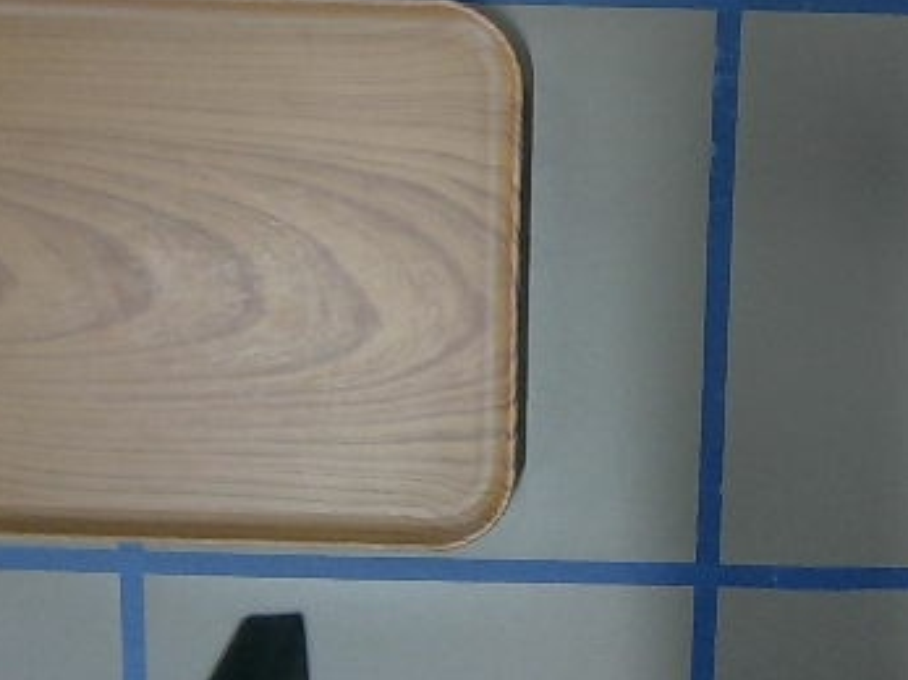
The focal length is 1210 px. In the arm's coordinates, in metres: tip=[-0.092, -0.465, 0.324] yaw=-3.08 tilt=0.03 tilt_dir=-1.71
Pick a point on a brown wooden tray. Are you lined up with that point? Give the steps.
Brown wooden tray: at (116, 265)
Where the gripper would land: (607, 277)
Error right in the image: about -0.199 m
Error up in the image: about 0.010 m
Image right, in the arm's axes = (cos(yaw), sin(yaw)) = (cos(-3.08), sin(-3.08)) = (-0.998, -0.062)
Image up, in the arm's axes = (-sin(yaw), cos(yaw)) = (0.062, -0.998)
Move = error right * image right + error up * image up = -0.199 * (-0.998, -0.062) + 0.010 * (0.062, -0.998) = (0.199, 0.002) m
New position = tip + move = (-0.092, -0.465) + (0.199, 0.002) = (0.107, -0.463) m
Length of the move = sqrt(0.199^2 + 0.002^2) = 0.199 m
Lined up (within 0.02 m)? 0.199 >= 0.02, so no
